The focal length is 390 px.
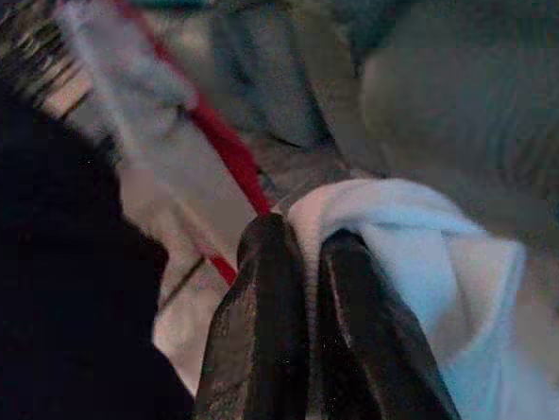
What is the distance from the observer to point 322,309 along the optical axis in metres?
0.07

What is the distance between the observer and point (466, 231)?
96 millimetres

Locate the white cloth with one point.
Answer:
[416,262]

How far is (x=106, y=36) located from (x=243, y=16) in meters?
0.55

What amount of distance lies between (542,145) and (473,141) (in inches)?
3.40

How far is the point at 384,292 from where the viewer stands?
0.213 feet

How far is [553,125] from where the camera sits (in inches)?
18.62

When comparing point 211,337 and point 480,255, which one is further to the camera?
point 480,255

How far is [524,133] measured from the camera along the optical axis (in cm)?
49.8

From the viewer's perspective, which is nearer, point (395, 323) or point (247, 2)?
point (395, 323)

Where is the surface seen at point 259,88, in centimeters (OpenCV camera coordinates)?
(-5.3, -30.8, 97.4)

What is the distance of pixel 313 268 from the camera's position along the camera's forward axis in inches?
2.90

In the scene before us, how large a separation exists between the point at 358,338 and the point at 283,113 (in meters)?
0.97

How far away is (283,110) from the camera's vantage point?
0.98 m

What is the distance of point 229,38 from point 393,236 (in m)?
0.89

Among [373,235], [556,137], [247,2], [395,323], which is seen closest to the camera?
[395,323]

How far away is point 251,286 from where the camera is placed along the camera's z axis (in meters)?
0.07

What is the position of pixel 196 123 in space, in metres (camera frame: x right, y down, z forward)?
(-0.101, -0.104, 0.461)
